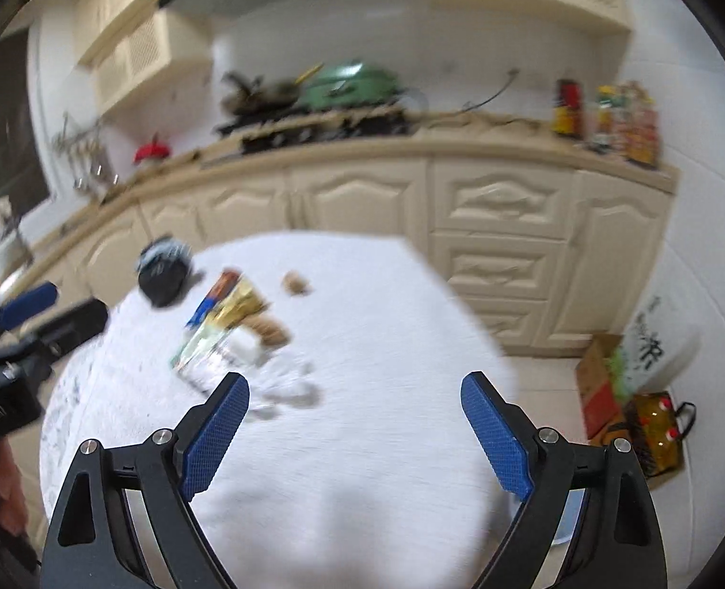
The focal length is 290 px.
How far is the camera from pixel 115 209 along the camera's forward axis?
0.85 m

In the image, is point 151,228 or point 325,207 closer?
point 325,207

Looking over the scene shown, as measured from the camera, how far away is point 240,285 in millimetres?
305

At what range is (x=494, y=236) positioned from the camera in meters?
0.73

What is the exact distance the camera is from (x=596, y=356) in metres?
0.75

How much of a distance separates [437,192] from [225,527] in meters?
0.75

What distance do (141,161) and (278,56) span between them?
1003 millimetres

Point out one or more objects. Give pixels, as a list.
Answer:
- cardboard box (600, 386)

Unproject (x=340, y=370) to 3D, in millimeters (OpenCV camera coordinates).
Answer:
(-17, 61, 233)

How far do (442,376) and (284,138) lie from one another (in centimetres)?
85.4

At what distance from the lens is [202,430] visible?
0.231ft

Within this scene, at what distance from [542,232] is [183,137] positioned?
5.826 feet

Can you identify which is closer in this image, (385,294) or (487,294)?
(385,294)

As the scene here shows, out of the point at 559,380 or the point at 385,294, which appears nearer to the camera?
the point at 385,294

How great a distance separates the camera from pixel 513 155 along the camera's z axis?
0.58 meters

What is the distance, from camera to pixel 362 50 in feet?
2.91

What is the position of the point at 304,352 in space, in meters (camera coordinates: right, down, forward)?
(-0.051, 0.052, 0.254)

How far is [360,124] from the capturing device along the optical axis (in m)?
0.88
